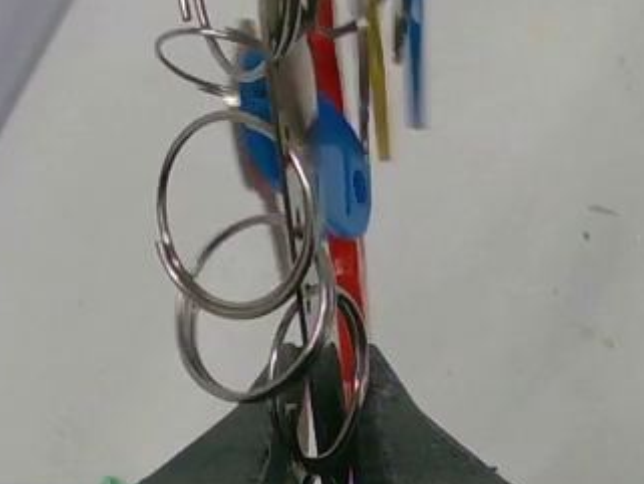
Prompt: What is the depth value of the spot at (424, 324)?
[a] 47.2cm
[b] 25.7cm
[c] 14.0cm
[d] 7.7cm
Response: [a]

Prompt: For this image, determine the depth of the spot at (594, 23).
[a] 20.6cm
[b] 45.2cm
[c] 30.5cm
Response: [b]

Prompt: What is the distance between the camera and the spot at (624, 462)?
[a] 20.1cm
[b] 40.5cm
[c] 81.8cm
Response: [b]

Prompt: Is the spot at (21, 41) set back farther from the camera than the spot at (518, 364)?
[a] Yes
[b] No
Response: [a]

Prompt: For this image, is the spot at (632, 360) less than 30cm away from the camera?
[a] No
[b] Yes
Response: [a]

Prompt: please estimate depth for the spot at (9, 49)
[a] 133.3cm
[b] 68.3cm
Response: [b]

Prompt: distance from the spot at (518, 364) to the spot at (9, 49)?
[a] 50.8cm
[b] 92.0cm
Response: [a]

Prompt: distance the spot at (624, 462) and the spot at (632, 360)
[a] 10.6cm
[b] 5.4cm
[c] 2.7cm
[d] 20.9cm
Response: [b]

